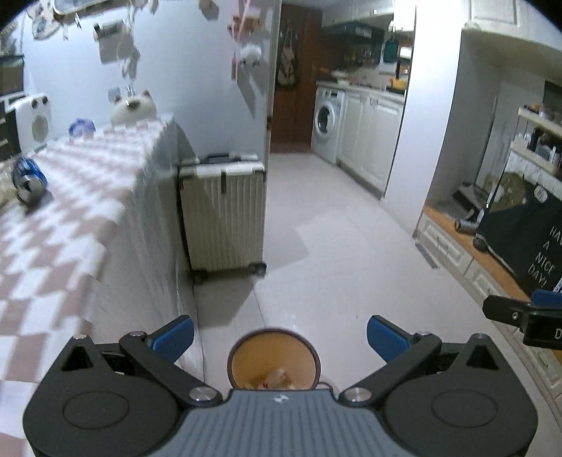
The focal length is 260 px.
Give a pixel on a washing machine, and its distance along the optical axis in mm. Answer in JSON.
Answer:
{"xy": [327, 122], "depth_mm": 2509}

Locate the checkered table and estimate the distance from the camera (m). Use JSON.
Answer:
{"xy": [70, 225], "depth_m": 0.225}

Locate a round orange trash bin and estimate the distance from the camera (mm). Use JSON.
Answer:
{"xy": [273, 359], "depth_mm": 790}

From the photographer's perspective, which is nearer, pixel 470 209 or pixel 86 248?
pixel 86 248

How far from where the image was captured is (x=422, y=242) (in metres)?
1.59

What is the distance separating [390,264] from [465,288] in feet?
1.66

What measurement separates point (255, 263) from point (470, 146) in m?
1.58

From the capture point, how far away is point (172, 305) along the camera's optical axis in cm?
53.9

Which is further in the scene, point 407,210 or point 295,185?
point 295,185

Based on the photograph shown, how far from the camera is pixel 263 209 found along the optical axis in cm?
106.8

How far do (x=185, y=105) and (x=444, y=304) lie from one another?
1556 mm

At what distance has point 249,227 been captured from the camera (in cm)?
110.2

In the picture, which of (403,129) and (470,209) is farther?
(403,129)

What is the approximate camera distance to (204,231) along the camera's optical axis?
41.30 inches

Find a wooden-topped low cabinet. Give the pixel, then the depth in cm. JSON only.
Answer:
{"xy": [467, 246], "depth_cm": 121.2}

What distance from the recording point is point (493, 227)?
1085 millimetres

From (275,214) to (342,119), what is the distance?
1.35 meters

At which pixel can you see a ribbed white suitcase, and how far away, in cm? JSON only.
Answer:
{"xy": [223, 211], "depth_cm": 101.3}

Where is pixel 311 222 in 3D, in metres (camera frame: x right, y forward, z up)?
(0.203, 1.696, 0.224)

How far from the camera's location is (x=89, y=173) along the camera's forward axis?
0.35 m

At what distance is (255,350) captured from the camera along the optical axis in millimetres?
743

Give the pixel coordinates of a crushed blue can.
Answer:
[28, 179]

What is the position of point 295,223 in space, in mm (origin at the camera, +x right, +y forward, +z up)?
(97, 1661, 212)
